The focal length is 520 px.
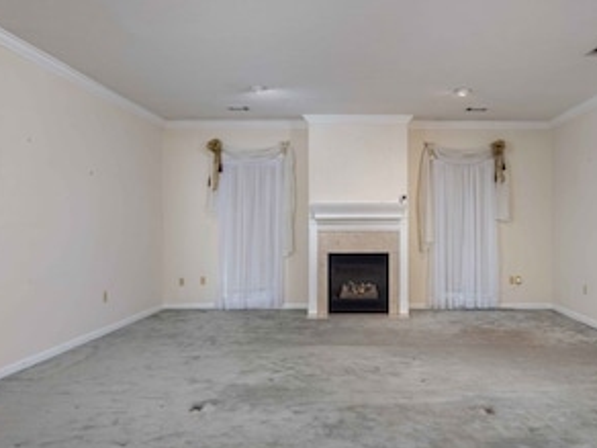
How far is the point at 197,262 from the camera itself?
684 cm

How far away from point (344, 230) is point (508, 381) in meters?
3.12

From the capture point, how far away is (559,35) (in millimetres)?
3385

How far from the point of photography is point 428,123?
647cm

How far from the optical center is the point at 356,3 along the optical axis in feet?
9.88

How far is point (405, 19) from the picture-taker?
3215mm

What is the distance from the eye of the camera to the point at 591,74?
4239mm

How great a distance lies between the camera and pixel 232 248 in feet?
22.0

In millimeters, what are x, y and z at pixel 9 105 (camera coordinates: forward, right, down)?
(3988, -1997, -842)

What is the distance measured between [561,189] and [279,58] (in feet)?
13.1

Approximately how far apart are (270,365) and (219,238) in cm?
294

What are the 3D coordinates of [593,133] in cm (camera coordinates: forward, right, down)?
(513, 317, -96)

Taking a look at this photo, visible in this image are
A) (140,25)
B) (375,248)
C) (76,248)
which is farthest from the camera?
(375,248)

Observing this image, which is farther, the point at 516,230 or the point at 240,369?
the point at 516,230

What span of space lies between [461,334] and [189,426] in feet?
9.92

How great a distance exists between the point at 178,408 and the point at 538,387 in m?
2.26

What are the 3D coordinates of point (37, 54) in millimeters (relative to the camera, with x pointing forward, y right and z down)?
(4206, -1907, -1279)

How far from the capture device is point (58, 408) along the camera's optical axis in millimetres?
3236

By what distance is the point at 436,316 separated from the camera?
5972mm

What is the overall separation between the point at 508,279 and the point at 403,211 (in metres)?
1.69

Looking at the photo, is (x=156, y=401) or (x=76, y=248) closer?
(x=156, y=401)

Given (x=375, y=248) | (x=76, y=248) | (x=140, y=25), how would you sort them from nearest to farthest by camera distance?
1. (x=140, y=25)
2. (x=76, y=248)
3. (x=375, y=248)

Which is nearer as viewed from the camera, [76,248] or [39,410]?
[39,410]
